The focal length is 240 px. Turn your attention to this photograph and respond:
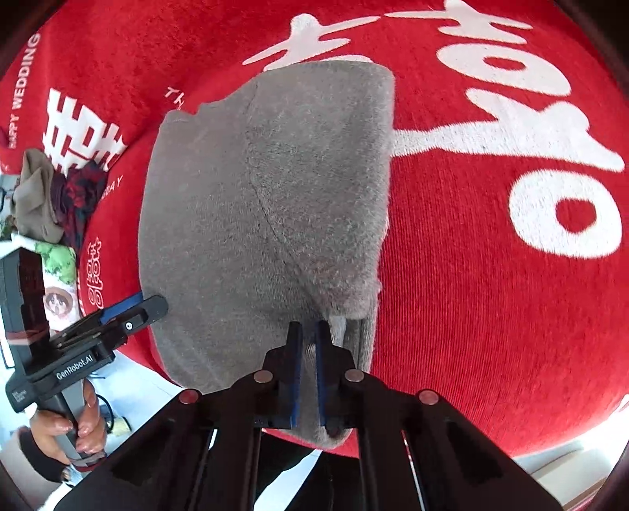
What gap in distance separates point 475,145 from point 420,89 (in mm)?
60

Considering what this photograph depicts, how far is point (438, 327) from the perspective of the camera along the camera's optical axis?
12.6 centimetres

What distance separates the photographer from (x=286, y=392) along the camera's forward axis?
74mm

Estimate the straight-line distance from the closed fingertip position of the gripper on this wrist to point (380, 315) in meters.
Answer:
0.05

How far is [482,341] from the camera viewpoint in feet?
0.37

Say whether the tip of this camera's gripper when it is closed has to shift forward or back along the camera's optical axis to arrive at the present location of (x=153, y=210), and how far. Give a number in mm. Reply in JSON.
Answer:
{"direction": "forward", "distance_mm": 45}

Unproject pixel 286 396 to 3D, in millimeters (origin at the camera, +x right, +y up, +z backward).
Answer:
(-7, -43, -72)

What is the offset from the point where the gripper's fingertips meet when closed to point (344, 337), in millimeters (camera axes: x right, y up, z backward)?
(18, 0, 7)

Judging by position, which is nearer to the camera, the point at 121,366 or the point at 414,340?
the point at 414,340

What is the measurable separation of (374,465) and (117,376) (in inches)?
115.88

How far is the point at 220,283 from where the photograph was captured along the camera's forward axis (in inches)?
5.50

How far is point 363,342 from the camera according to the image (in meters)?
0.12

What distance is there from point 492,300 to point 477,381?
0.172 feet

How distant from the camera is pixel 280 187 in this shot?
11.9 centimetres

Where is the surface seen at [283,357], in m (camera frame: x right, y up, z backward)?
(-0.010, -0.036, -0.092)

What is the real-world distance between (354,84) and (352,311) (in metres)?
0.13

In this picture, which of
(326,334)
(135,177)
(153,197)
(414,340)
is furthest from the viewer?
(135,177)

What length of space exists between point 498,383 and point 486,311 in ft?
0.17

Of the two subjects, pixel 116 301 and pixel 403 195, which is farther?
pixel 116 301

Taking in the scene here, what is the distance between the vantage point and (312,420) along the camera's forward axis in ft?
0.36

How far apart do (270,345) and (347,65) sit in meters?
0.18

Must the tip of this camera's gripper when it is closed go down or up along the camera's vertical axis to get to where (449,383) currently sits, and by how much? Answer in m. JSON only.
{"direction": "down", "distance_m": 0.037}

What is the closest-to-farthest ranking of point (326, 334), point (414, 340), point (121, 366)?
point (326, 334)
point (414, 340)
point (121, 366)

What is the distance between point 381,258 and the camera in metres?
0.14

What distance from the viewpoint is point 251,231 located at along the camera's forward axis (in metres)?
0.13

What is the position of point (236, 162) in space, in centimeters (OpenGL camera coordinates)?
(-4.4, 6.4, -13.2)

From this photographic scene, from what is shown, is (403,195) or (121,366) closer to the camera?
(403,195)
